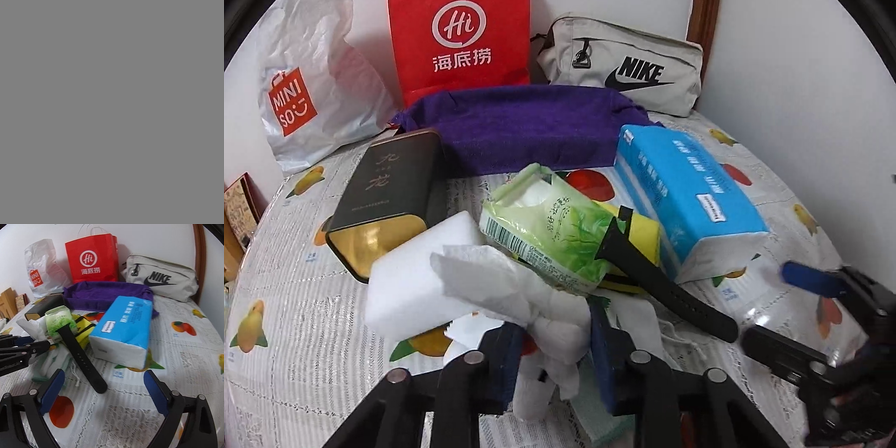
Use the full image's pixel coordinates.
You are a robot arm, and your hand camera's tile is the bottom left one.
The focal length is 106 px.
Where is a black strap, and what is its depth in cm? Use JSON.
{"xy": [83, 356], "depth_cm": 17.2}
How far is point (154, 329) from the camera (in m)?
0.23
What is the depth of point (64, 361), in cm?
16.9
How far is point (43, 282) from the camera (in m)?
0.41
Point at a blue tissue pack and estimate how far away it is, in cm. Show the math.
Pixel: (126, 327)
Edge pixels: (96, 324), (149, 336)
Size in pixels = sqrt((149 - 96)^2 + (336 - 324)^2) = 54 px
Real size ≈ 8.5 cm
Depth = focal length * real size / size in pixels = 106 * 8.5 / 54 = 16.7 cm
